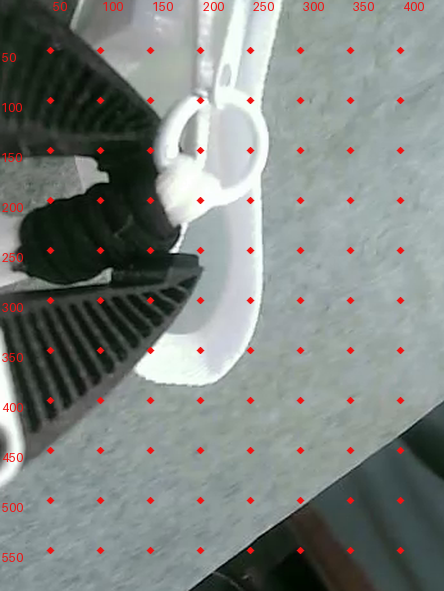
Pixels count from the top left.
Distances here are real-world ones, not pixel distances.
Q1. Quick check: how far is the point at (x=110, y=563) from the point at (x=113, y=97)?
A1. ~423 mm

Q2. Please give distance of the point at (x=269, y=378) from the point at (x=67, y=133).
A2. ~356 mm

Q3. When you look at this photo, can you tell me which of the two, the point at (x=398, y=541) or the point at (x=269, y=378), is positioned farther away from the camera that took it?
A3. the point at (x=398, y=541)

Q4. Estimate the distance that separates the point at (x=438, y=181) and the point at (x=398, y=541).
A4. ~628 mm

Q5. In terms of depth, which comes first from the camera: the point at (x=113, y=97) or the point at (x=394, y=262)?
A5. the point at (x=113, y=97)

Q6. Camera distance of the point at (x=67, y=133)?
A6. ~94 mm

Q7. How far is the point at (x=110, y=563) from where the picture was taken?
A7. ~449 mm

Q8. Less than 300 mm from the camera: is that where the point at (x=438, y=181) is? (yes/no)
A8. no

